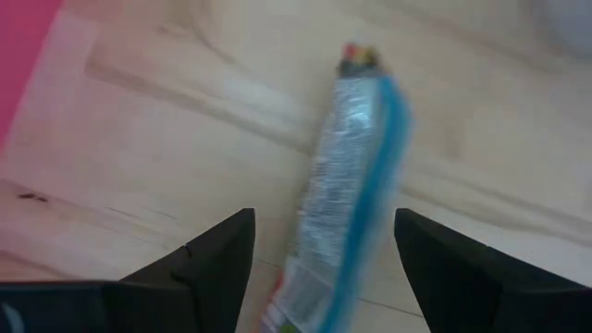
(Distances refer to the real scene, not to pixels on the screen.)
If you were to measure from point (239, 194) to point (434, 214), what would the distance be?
0.081 metres

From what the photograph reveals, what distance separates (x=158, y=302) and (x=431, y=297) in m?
0.071

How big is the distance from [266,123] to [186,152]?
0.034 m

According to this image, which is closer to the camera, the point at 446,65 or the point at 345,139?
the point at 345,139

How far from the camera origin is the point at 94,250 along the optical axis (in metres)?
0.119

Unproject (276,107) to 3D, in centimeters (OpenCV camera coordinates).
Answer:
(-0.8, -2.5, 12.2)

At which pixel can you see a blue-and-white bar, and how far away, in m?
(347,193), 0.102 m

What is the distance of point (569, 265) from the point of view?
0.413 feet

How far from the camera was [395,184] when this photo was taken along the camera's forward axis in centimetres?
12.4

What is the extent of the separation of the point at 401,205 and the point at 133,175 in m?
0.109

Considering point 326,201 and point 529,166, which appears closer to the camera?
point 326,201

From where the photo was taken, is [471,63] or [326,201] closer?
[326,201]

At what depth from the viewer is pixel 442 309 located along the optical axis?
0.078m

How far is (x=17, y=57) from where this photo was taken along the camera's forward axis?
0.385 feet

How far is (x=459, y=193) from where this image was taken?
0.411 feet

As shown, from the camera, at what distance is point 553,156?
126 mm

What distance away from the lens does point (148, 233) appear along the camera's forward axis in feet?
0.394

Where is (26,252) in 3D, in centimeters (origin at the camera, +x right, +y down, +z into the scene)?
(-10.7, 3.3, 11.8)
